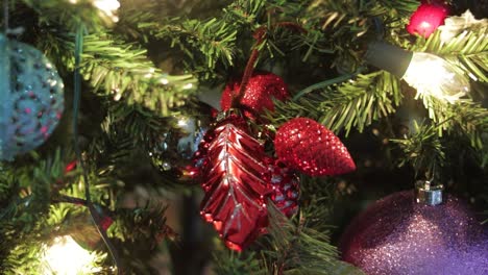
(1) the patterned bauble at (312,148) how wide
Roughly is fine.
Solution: About 1 in
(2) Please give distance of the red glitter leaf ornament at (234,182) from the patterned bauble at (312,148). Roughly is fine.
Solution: About 2 in
